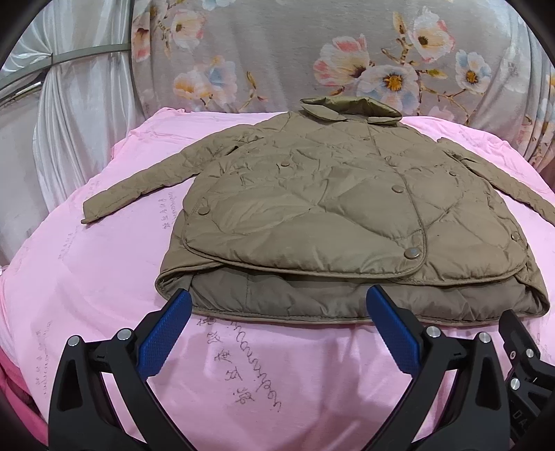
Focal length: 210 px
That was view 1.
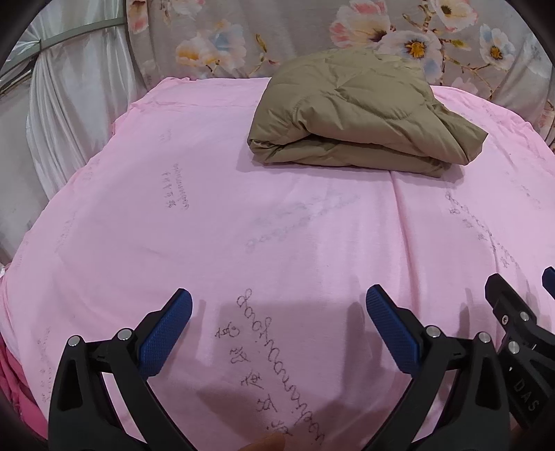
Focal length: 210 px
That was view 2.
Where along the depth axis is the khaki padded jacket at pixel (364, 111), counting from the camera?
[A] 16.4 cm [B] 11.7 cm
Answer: [A] 16.4 cm
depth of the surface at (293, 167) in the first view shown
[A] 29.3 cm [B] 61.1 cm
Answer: [A] 29.3 cm
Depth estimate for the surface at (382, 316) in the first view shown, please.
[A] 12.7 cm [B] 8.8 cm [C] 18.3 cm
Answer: [B] 8.8 cm
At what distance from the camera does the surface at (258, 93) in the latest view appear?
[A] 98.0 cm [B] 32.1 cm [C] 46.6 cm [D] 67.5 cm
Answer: [C] 46.6 cm
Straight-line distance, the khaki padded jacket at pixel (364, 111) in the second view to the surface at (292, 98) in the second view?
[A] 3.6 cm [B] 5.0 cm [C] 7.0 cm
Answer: [C] 7.0 cm
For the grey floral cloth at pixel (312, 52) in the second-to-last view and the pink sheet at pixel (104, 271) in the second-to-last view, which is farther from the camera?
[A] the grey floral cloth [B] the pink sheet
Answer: [A] the grey floral cloth
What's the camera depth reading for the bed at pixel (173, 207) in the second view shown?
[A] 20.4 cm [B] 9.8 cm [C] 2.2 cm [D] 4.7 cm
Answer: [A] 20.4 cm
